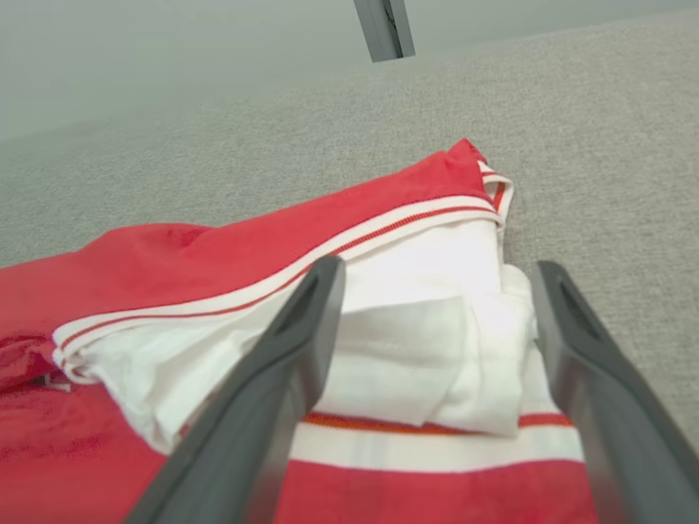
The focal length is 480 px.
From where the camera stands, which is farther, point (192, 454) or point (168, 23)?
point (168, 23)

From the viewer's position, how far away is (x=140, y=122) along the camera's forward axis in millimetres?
409

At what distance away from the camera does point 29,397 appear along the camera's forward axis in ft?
0.657

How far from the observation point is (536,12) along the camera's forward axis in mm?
570

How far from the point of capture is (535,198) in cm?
19.3

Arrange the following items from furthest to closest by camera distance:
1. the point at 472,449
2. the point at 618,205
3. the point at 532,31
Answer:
the point at 532,31 > the point at 618,205 > the point at 472,449

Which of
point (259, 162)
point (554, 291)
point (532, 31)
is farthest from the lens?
point (532, 31)

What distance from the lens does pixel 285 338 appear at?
86 mm

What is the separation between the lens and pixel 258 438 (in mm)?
72

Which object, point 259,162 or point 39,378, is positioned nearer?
point 39,378

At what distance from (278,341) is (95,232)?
0.777 feet

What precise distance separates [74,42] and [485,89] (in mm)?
698

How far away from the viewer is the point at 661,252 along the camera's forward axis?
0.155 m

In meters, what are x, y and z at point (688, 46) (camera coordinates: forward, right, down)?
(0.253, 0.206, -0.133)

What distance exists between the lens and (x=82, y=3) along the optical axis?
704 mm

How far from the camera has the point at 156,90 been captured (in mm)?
775

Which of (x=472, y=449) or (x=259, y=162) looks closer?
(x=472, y=449)

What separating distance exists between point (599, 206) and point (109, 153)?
338mm

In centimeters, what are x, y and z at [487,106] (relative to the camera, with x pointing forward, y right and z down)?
(26.1, 7.8, -8.9)

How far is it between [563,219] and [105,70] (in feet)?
2.578

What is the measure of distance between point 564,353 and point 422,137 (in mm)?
196

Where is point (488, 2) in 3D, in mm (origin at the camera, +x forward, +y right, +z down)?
(579, 176, -334)

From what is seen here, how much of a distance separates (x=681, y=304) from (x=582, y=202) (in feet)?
0.196
